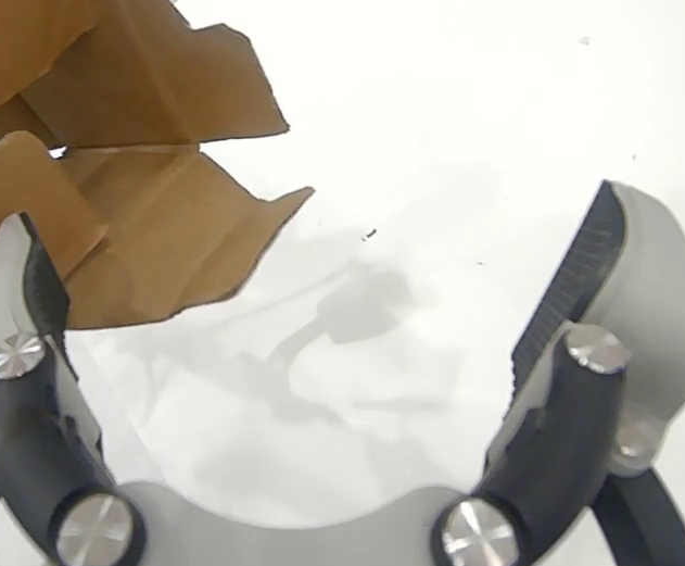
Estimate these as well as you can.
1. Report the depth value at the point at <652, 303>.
82 mm
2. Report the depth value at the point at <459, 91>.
393 mm
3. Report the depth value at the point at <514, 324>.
312 mm
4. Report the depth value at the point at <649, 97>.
335 mm
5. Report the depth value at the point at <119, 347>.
415 mm
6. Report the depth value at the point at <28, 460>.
70 mm
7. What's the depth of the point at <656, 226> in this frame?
87 mm
